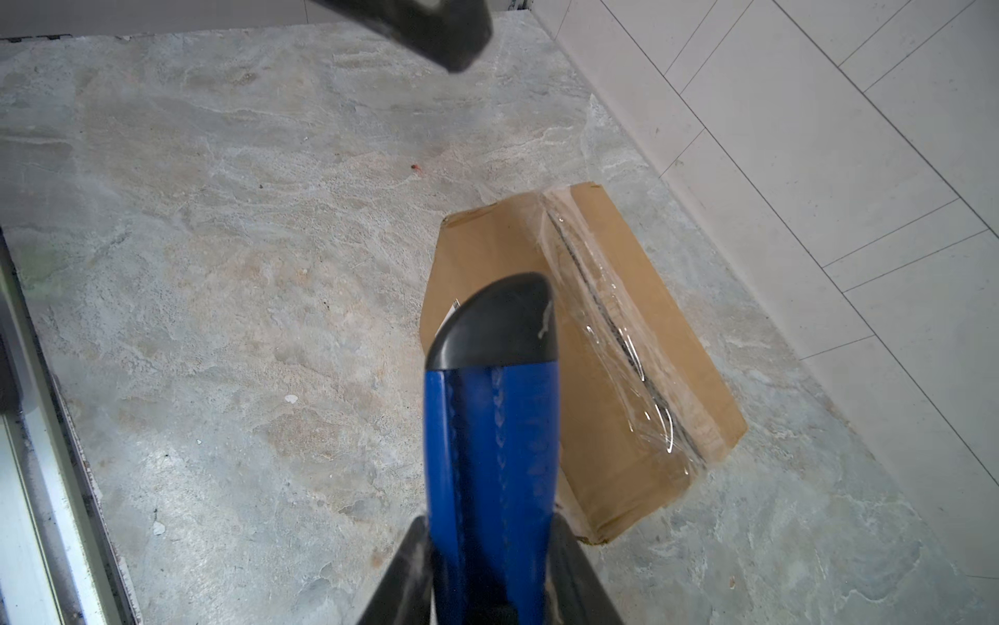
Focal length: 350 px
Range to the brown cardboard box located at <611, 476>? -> approximately 0.173 m
